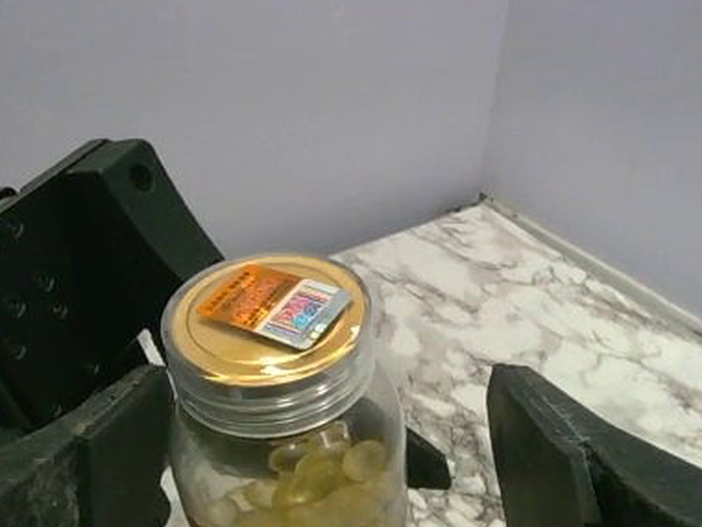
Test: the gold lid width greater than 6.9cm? nope
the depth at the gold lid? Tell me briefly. Maybe 12.7cm.
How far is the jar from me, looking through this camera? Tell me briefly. Somewhere near 13.0cm.
